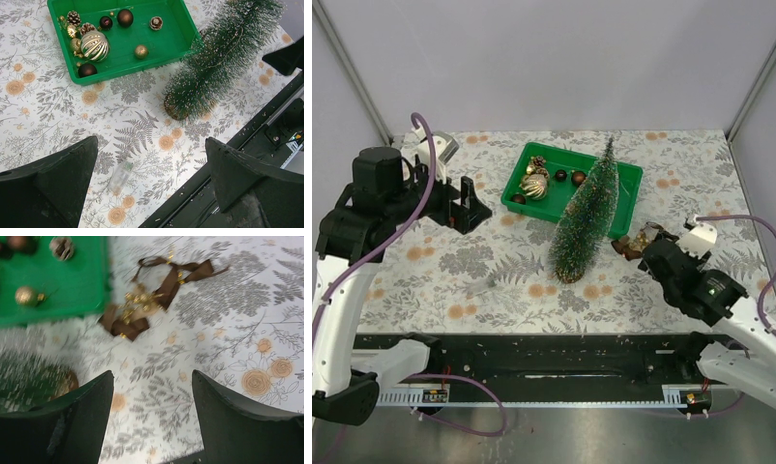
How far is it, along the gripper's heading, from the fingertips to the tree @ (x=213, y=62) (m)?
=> 0.177
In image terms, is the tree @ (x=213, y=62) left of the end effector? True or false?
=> False.
